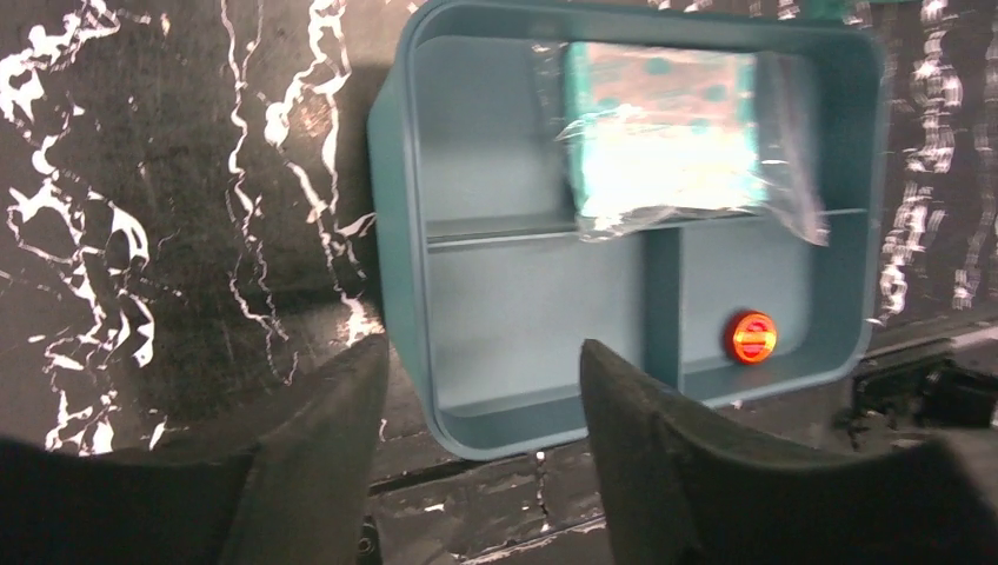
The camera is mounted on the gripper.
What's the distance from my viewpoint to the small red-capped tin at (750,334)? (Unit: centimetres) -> 24.0cm
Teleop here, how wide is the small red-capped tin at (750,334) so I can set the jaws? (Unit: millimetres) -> 26mm
